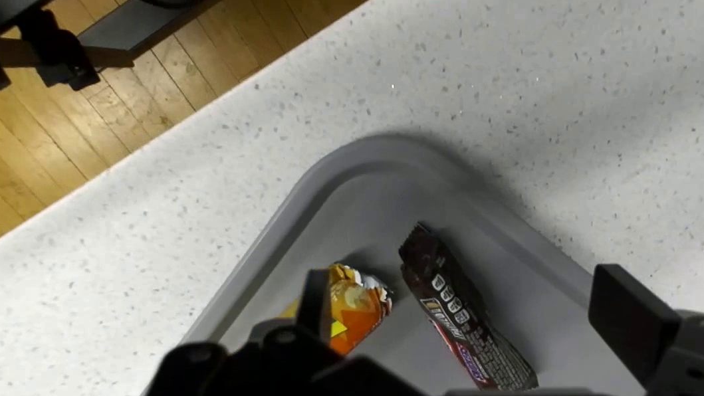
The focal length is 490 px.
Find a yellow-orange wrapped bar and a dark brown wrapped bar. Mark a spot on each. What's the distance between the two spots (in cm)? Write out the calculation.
Yellow-orange wrapped bar: pixel (356, 307), depth ≈ 26.8 cm
Dark brown wrapped bar: pixel (465, 323), depth ≈ 27.0 cm
Difference in the image plane ≈ 6.1 cm
Depth difference = 27.0 − 26.8 = 0.2 cm
Straight-line distance = √(difference in the image plane² + depth difference²) = √(6.1² + 0.2²) = 6.1 cm
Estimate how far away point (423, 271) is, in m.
0.259
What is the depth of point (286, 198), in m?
0.254
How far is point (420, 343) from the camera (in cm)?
31.0
